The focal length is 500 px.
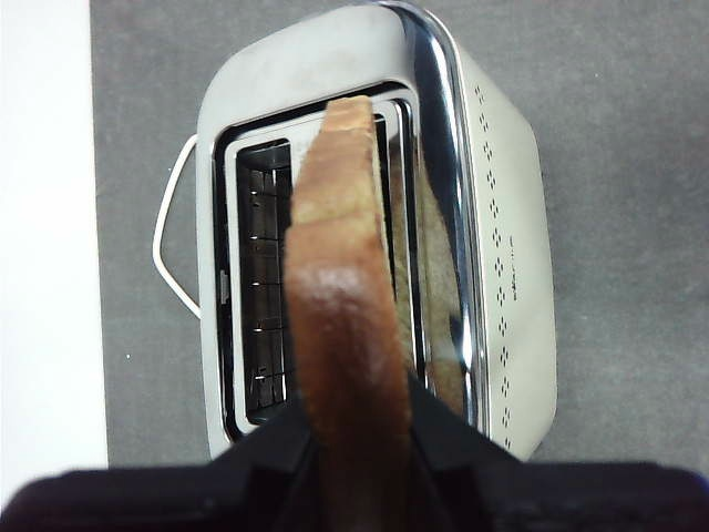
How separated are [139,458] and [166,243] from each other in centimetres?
25.2

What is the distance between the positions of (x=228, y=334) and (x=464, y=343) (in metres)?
0.13

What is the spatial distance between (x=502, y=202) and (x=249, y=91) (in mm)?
138

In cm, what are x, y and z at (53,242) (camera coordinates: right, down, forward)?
(-40.6, -3.2, 66.4)

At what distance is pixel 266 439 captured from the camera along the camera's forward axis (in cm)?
8.7

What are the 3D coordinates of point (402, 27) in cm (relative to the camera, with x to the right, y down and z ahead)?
(1.6, -10.0, 21.0)

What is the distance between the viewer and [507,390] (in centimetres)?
21.9

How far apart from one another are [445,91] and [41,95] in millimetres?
688

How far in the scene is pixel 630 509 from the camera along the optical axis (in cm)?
5.2

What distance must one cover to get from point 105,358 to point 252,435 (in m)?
0.61

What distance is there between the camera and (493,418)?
19.8 centimetres

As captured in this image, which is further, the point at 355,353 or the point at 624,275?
the point at 624,275

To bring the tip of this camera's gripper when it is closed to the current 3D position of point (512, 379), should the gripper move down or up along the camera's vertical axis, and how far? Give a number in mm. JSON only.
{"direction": "down", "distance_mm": 24}

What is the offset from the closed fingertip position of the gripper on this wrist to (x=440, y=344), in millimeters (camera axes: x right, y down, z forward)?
(31, 4, 69)

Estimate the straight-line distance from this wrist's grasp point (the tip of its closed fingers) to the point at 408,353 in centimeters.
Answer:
7.5

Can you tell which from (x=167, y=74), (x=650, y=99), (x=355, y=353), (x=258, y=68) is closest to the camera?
(x=355, y=353)

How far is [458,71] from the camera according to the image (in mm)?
207

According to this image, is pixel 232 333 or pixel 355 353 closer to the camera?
pixel 355 353

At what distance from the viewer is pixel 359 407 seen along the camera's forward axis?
0.08 meters

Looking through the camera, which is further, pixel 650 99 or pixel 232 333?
pixel 650 99

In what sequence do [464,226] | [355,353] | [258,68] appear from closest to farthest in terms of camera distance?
[355,353] < [464,226] < [258,68]

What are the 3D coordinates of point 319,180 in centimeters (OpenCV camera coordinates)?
(-0.8, -1.6, 9.3)

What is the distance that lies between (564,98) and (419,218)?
0.688 feet

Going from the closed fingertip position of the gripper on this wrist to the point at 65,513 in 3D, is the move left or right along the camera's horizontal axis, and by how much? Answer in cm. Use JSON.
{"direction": "left", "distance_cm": 3.1}

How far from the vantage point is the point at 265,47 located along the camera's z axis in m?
0.25

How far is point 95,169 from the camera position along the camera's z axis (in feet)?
2.07

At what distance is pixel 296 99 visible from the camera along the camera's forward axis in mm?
239
